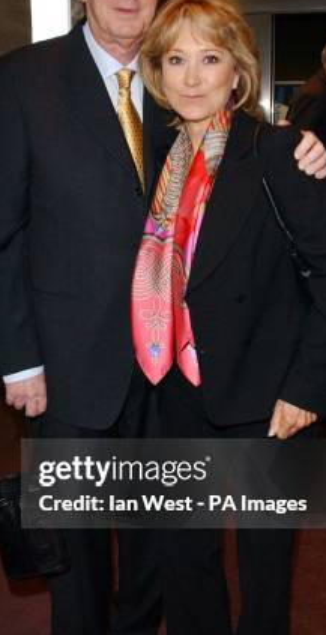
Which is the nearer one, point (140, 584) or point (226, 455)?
point (226, 455)

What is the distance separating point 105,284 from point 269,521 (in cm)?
67

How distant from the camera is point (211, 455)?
6.61 ft

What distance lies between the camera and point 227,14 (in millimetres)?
1804

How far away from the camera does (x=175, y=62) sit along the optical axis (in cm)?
186

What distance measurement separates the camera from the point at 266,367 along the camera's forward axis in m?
1.92

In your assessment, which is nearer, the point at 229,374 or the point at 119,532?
the point at 229,374

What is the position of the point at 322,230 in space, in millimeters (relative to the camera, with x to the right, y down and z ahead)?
(328, -179, 1780)

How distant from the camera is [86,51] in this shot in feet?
6.79

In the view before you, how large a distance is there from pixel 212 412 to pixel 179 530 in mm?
342

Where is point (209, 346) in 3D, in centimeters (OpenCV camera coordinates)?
(10, 6, 186)

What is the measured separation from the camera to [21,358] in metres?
2.07

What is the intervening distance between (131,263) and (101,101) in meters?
0.39

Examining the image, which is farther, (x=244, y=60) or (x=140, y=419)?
(x=140, y=419)

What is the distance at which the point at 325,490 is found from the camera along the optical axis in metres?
3.74

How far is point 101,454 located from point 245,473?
0.39m

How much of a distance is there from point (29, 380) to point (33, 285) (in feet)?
0.76

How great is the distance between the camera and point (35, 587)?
2992 millimetres

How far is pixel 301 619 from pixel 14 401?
4.30 ft

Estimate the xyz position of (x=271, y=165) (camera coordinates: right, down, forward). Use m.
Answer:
(0.22, -0.31, 1.78)

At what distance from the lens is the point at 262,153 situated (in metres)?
1.79
